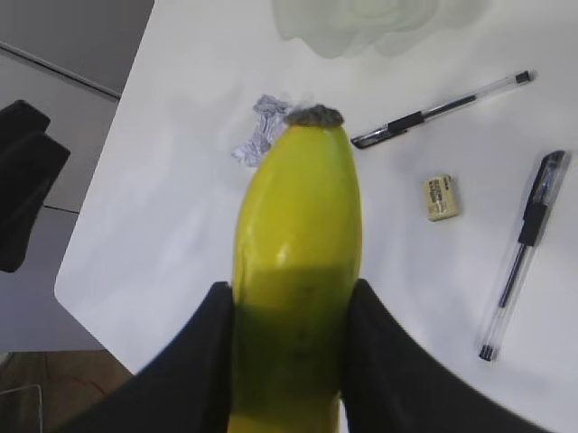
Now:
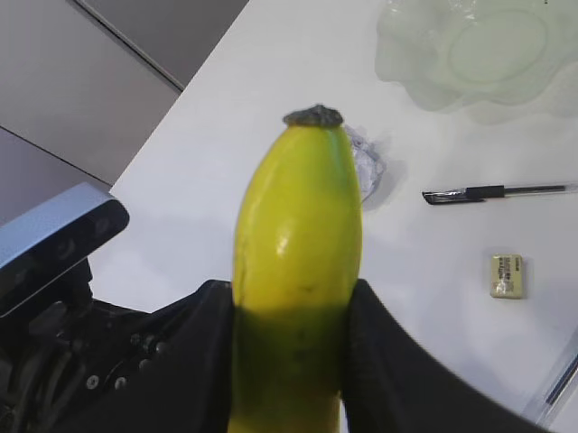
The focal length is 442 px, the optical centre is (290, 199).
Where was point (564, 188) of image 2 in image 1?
[475, 97]
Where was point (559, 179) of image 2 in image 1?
[468, 89]
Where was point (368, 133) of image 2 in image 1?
[291, 96]
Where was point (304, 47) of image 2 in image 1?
[216, 27]
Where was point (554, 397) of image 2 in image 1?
[506, 297]
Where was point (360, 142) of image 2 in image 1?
[285, 108]
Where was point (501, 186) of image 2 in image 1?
[418, 112]
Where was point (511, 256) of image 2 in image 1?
[439, 177]
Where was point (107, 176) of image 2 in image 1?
hidden
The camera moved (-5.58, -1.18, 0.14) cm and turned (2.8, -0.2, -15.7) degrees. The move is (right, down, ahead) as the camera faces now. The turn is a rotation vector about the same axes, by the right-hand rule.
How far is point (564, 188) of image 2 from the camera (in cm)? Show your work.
In image 1: (475, 97)
Lens distortion: small
Corrected for the turn = (475, 97) rotated by (-2.8, 0.2, 15.7) degrees = (493, 173)
Shift in x = 493 - 564 = -71 px
Pixels from centre = 493 - 290 = 203 px
Depth = (focal length × move right - pixels from centre × move ahead) / shift = (442 × (-5.58) - 203 × 0.14) / (-71) = (-2466.36 - 28.42) / (-71) = -2494.78 / (-71) = 35.1 cm
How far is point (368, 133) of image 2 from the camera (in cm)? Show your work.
In image 1: (291, 96)
Lens distortion: small
Corrected for the turn = (291, 96) rotated by (-2.8, 0.2, 15.7) degrees = (317, 123)
Shift in x = 317 - 368 = -51 px
Pixels from centre = 317 - 290 = 27 px
Depth = (focal length × move right - pixels from centre × move ahead) / shift = (442 × (-5.58) - 27 × 0.14) / (-51) = (-2466.36 - 3.78) / (-51) = -2470.14 / (-51) = 48.4 cm
